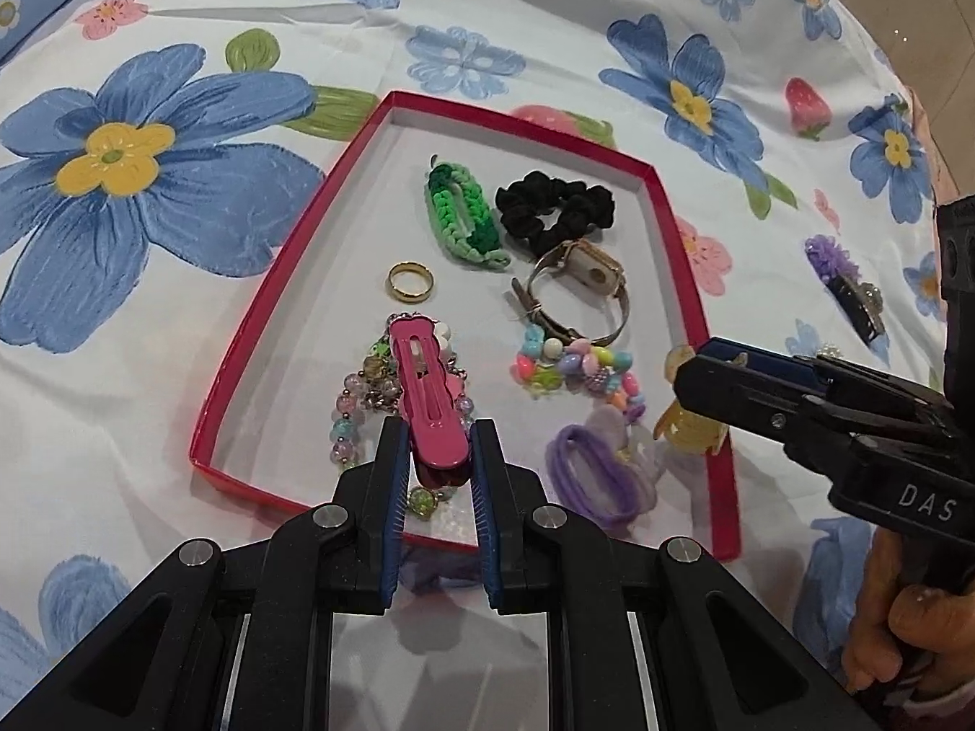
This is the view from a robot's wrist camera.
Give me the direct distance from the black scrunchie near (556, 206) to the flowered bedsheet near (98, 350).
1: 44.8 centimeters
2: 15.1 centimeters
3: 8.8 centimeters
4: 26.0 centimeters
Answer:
4
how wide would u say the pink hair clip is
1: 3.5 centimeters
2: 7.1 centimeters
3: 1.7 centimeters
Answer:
3
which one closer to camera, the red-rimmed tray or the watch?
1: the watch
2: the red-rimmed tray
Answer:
2
